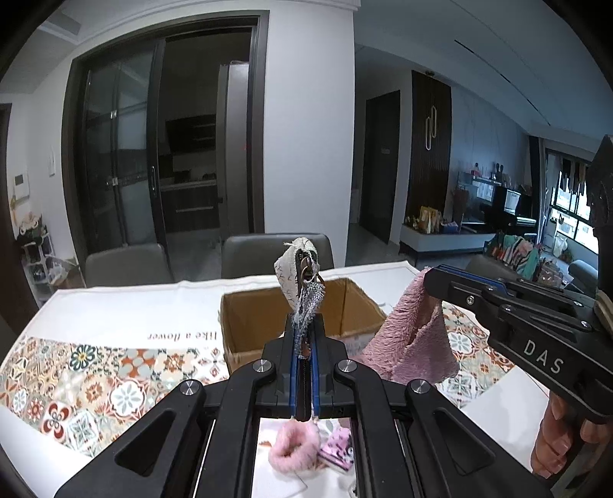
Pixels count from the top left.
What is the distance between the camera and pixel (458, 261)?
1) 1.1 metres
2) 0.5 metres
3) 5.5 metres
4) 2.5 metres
4) 2.5 metres
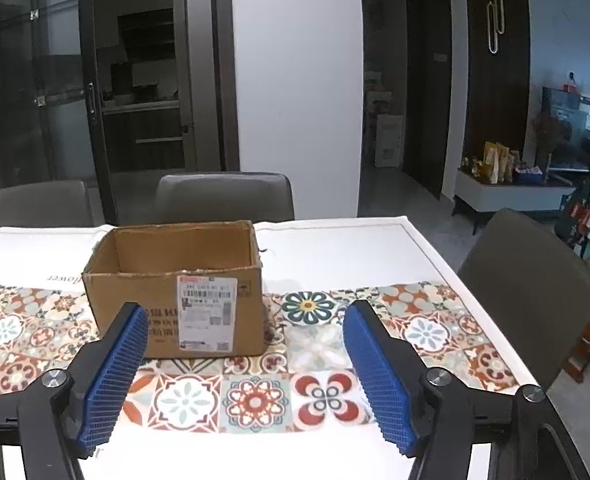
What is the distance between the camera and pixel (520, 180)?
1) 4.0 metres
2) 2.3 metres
2) 2.3 metres
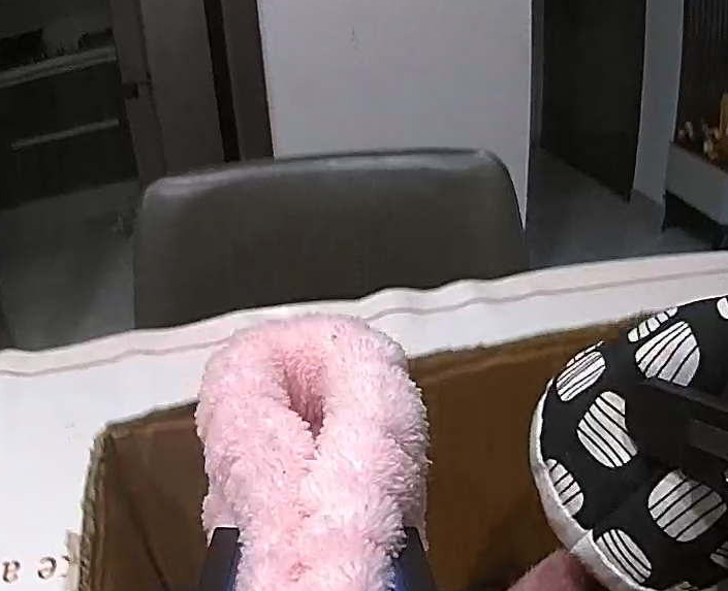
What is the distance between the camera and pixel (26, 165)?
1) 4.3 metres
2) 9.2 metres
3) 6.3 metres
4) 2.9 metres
4) 2.9 metres
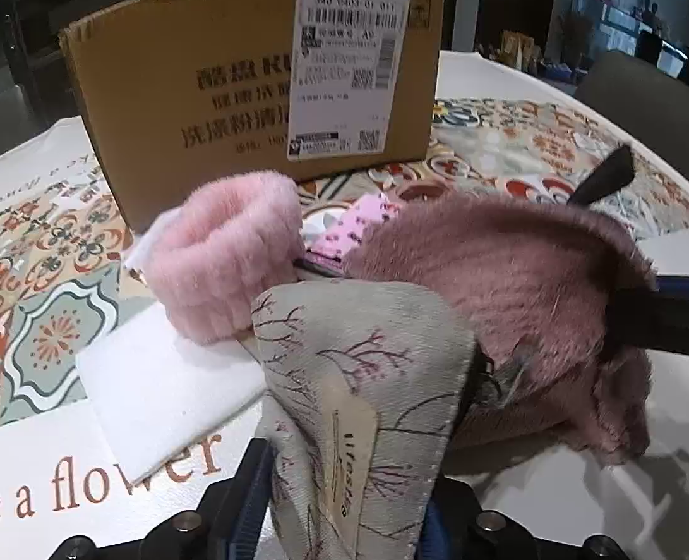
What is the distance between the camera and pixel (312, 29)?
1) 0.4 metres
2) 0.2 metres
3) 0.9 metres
2) 0.2 metres
